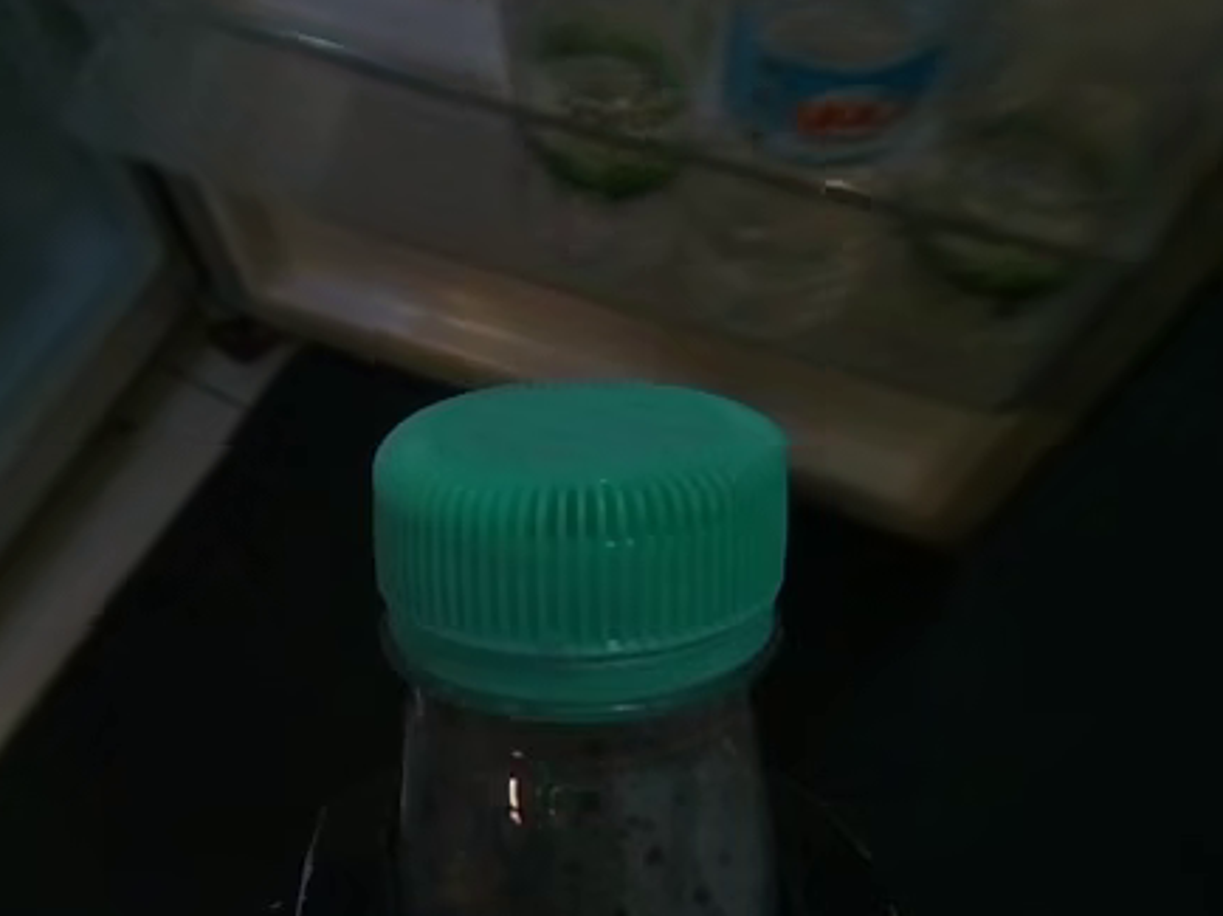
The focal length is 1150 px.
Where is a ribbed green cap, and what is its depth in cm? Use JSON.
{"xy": [579, 542], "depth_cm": 7.0}
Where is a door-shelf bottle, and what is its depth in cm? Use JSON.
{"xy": [849, 77], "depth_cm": 31.6}
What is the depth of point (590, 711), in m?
0.073
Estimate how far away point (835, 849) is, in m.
0.089
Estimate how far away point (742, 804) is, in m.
0.080
